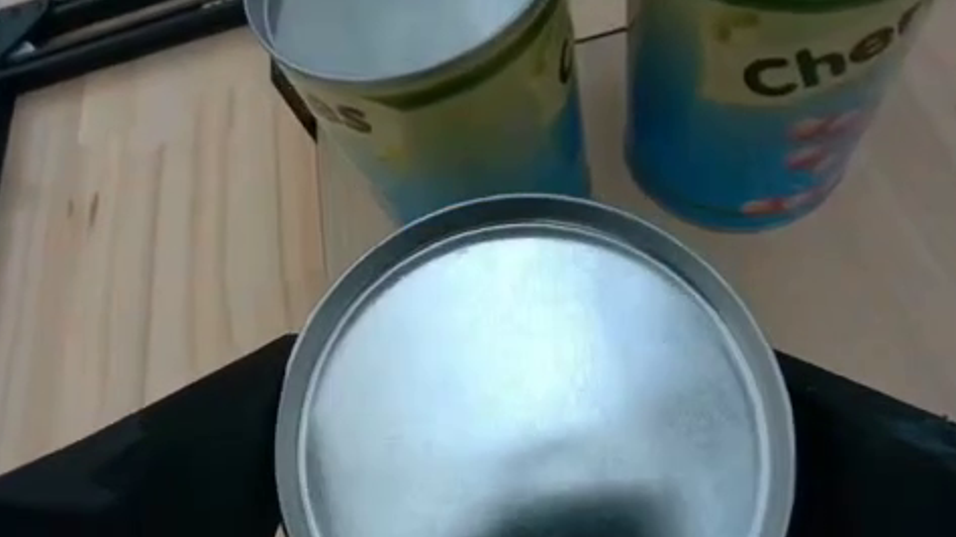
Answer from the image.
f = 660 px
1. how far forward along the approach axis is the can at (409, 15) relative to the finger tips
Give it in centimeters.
4.3 cm
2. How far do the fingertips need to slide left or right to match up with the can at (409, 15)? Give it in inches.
0.9 in left
